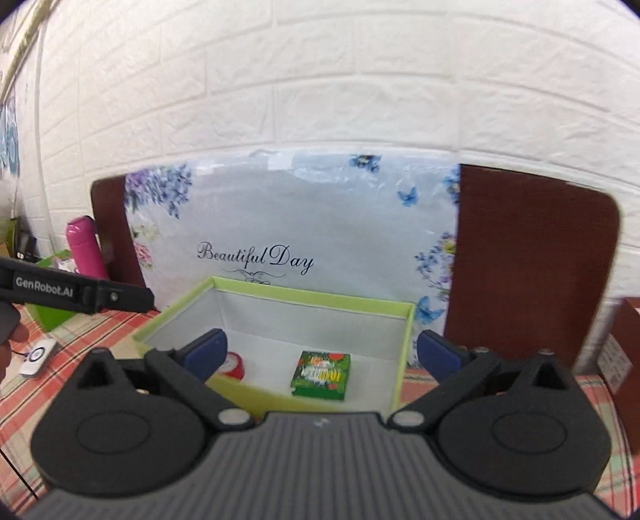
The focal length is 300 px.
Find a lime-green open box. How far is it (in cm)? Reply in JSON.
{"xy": [312, 298], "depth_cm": 34.9}
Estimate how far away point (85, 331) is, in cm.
41.0
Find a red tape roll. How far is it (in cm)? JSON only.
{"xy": [234, 366], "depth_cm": 33.1}
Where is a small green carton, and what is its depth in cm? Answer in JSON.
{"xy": [322, 374], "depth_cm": 31.3}
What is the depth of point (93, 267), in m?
0.456
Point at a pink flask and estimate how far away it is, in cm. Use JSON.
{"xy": [86, 250], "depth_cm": 43.7}
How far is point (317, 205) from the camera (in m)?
0.309
